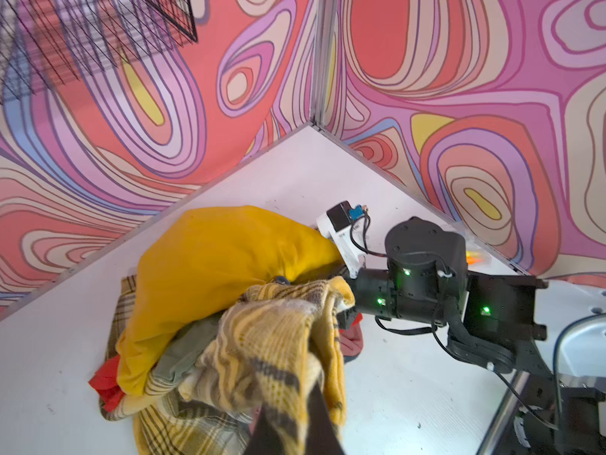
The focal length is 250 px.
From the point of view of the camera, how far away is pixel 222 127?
0.618 metres

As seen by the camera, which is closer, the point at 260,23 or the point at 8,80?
the point at 8,80

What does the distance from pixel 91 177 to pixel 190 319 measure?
379 millimetres

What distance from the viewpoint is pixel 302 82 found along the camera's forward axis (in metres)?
0.717

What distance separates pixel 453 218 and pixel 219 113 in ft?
2.096

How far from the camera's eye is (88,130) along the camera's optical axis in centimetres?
42.7

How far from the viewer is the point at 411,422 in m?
0.419

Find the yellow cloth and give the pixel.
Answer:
(208,276)

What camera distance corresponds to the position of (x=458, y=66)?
0.497 metres

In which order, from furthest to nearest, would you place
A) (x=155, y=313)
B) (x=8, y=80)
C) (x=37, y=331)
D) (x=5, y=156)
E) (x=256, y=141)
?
(x=256, y=141)
(x=37, y=331)
(x=5, y=156)
(x=8, y=80)
(x=155, y=313)

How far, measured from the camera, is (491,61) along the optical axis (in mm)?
458

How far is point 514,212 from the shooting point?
0.565 meters

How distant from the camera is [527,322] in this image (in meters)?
0.239

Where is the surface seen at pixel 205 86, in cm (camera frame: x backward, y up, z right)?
(-53.0, 28.2, -21.1)

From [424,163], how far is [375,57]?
0.268 meters

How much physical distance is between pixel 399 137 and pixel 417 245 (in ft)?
1.614

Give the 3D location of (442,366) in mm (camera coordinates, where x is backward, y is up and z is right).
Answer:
(-464, -228, 245)

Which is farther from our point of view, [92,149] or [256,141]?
[256,141]
